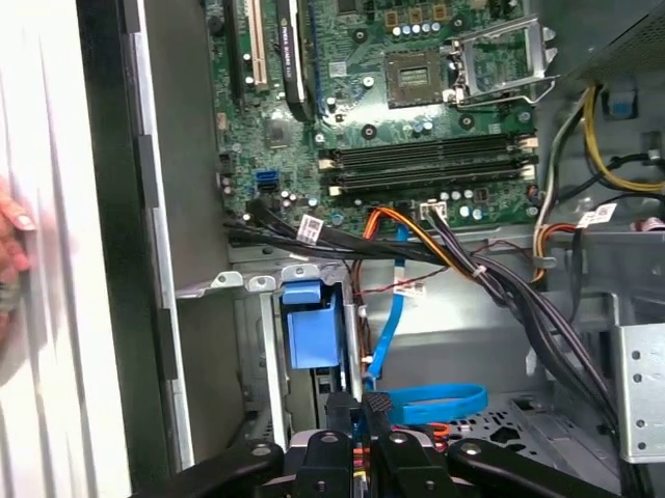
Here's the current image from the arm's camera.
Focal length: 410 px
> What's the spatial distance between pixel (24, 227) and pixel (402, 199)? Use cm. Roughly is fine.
32 centimetres
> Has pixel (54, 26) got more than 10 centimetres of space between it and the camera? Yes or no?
yes
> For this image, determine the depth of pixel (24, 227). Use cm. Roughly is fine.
35 centimetres
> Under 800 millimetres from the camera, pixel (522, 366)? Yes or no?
yes
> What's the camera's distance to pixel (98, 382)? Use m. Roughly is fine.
0.36 metres
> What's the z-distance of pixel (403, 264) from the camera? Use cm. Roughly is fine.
28 centimetres
